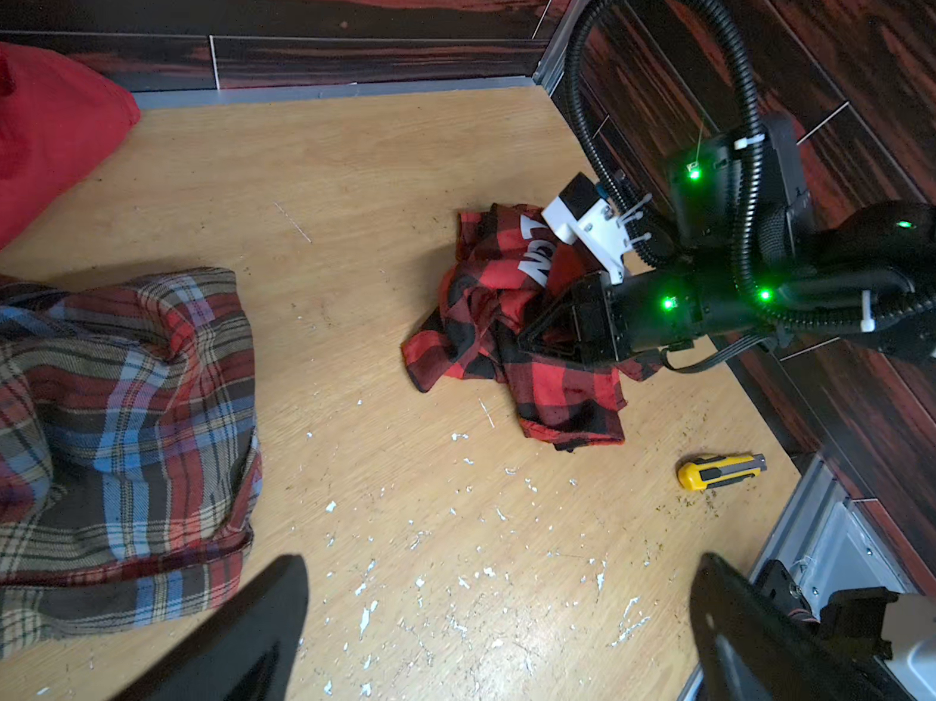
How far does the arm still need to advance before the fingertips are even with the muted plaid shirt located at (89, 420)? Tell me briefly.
It's 0.113 meters.
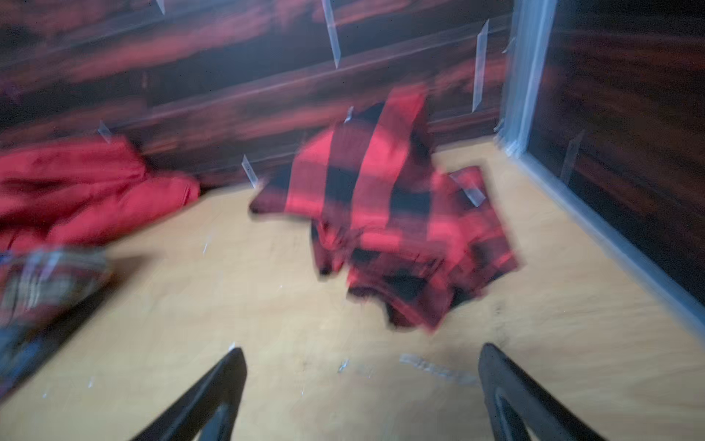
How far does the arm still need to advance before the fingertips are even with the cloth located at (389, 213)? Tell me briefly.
It's 0.132 meters.
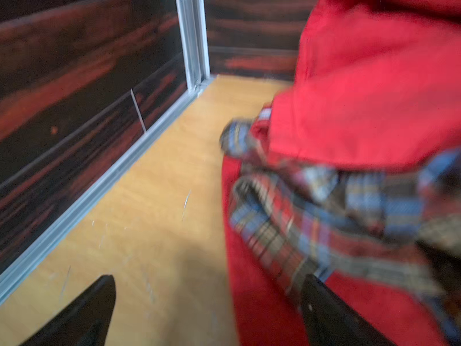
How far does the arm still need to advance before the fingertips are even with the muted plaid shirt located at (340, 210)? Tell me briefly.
It's 0.049 meters.
